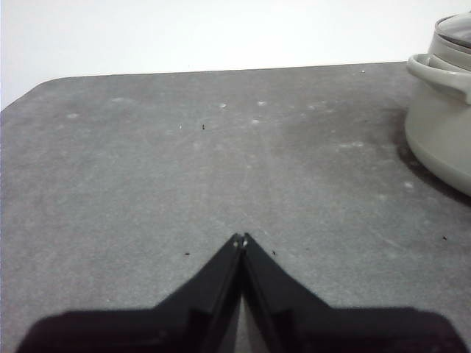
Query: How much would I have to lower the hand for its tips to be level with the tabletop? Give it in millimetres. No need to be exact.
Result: about 113 mm
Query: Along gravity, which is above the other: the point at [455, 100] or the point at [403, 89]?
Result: the point at [455, 100]
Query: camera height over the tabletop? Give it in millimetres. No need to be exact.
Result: about 209 mm
